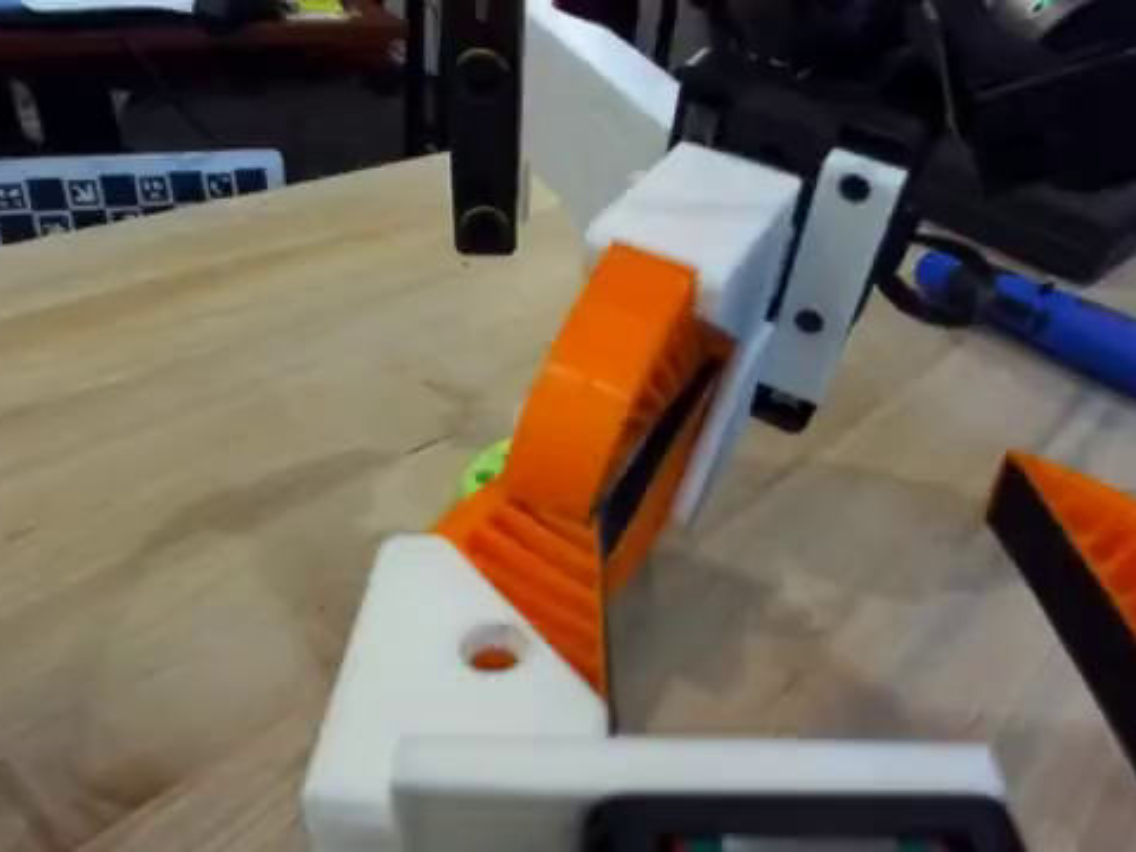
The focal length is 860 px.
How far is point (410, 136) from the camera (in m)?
2.772
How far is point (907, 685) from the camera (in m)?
0.360
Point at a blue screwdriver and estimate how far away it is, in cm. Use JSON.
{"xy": [1120, 351], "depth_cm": 56.6}
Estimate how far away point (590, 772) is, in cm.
8.8
